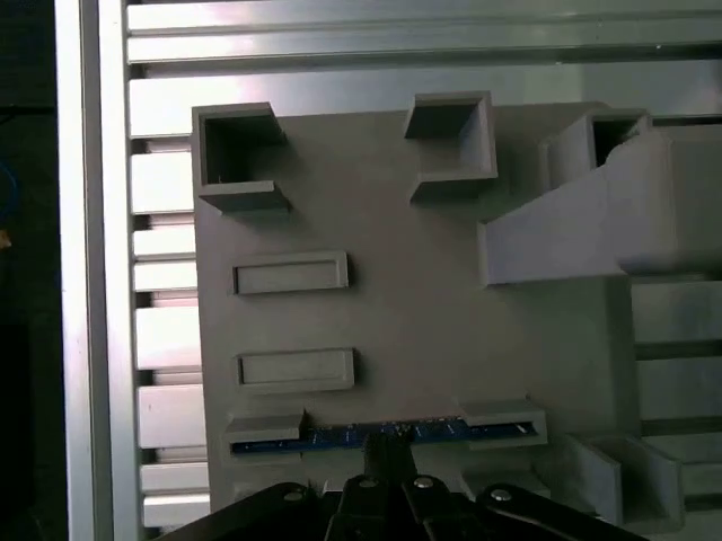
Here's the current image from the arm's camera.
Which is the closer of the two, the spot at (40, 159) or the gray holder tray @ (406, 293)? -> In the depth comparison of the spot at (40, 159) and the gray holder tray @ (406, 293), the closer one is the gray holder tray @ (406, 293).
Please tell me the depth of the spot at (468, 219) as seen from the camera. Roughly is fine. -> Relative to the camera, the spot at (468, 219) sits at a depth of 9 inches.
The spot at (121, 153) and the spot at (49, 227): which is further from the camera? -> Measured from the camera, the farther of the spot at (121, 153) and the spot at (49, 227) is the spot at (49, 227).
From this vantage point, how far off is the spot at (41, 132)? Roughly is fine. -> The distance between the lens and the spot at (41, 132) is 42 inches.
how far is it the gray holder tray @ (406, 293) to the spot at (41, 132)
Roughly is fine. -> The segment joining the gray holder tray @ (406, 293) and the spot at (41, 132) has a length of 48 inches.
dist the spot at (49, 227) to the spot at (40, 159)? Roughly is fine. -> The spot at (49, 227) and the spot at (40, 159) are 7 inches apart.
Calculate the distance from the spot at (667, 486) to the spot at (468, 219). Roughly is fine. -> From the spot at (667, 486) to the spot at (468, 219) it is 6 inches.
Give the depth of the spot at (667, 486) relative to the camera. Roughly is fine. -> The distance from the camera to the spot at (667, 486) comes out to 7 inches.
